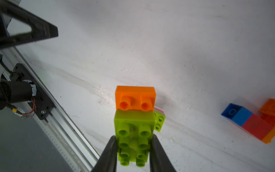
(1) Compute the depth of the orange brick at column 135, row 95 in camera coordinates.
Solution: 7.9 centimeters
(2) Which one's nearer, point column 182, row 38 or the lime green brick at column 133, row 126?
Solution: the lime green brick at column 133, row 126
(3) If I'm looking through this camera, how far away is point column 214, row 84?
Solution: 21.7 centimeters
